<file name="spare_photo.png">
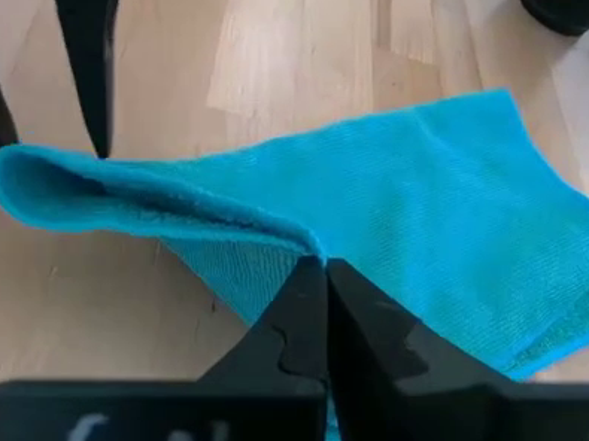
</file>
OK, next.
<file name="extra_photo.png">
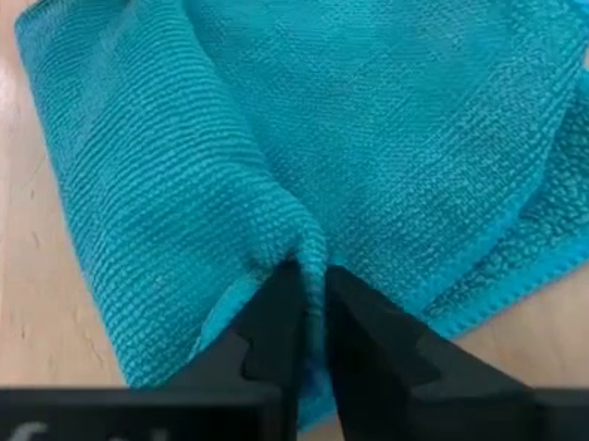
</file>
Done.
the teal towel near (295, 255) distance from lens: 10 cm.
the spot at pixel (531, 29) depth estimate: 11 cm.
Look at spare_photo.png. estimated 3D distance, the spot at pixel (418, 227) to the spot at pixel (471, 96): 11 cm.
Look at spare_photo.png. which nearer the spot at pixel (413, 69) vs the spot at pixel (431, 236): The spot at pixel (431, 236).
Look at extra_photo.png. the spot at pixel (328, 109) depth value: 13 cm.
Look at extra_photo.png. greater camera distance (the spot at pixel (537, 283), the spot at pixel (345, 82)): The spot at pixel (345, 82).
